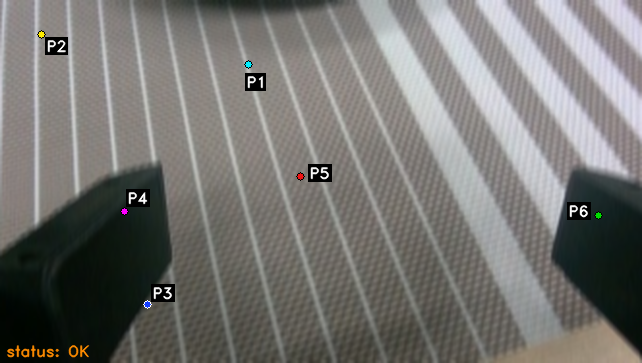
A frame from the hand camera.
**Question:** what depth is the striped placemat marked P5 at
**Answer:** Roughly 13.6 cm from the viewpoint.

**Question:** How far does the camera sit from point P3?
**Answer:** Point P3 sits about 12.0 cm away.

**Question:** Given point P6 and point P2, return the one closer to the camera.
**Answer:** That's point P6.

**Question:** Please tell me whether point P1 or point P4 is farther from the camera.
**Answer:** Point P1 is further.

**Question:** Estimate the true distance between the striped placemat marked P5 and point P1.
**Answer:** Close to 5.1 cm.

